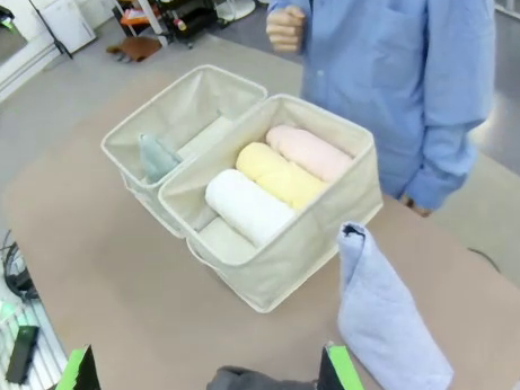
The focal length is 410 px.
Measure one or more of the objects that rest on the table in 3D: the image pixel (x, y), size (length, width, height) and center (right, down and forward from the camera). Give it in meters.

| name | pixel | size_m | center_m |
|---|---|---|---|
| beige fabric storage bin | [264, 278] | [0.301, 0.238, 0.143] | [0.021, 0.004, 0.645] |

